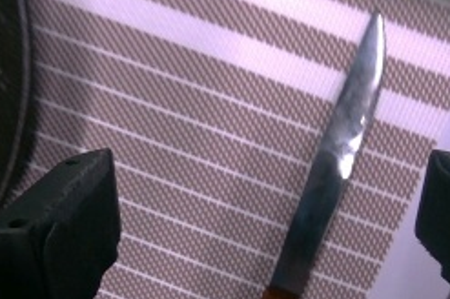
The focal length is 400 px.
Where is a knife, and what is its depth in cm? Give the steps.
Location: (352, 115)
Opposite edges: (297, 208), (329, 221)
Apparent size = sqrt((329 - 297)^2 + (221 - 208)^2) = 35 px
True size ≈ 1.3 cm
Distance from the camera = focal length * true size / apparent size = 400 * 1.3 / 35 = 14.9 cm
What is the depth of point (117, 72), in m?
0.150
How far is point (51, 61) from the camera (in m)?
0.151
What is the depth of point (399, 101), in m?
0.146
